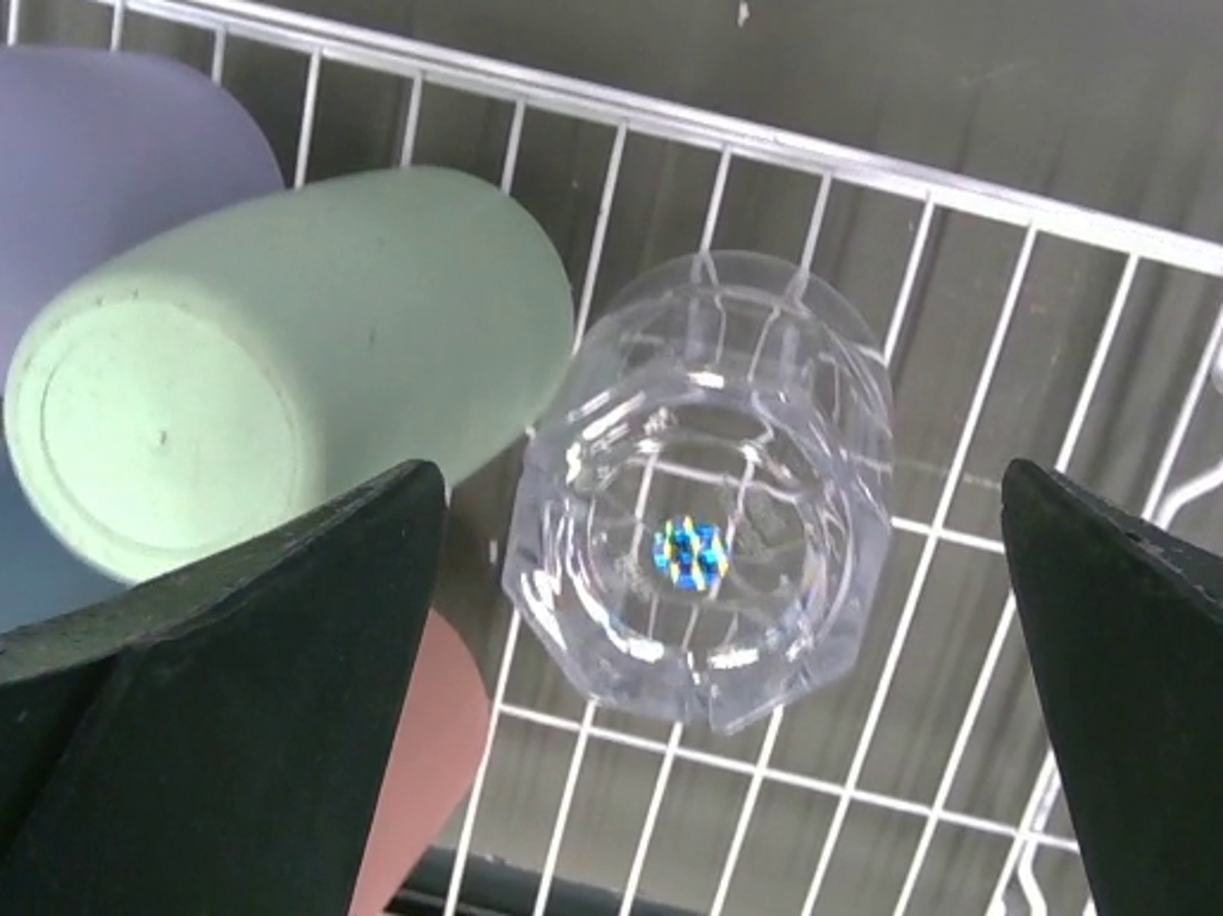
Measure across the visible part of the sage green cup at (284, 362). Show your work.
Physical span ≈ 12.2 cm
Opposite edges: (9, 449), (563, 275)
Span in pixels = √((563 − 9)² + (449 − 275)²) = 581 px
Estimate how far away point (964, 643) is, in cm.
30.2
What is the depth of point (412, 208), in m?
0.202
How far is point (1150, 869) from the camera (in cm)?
9.7
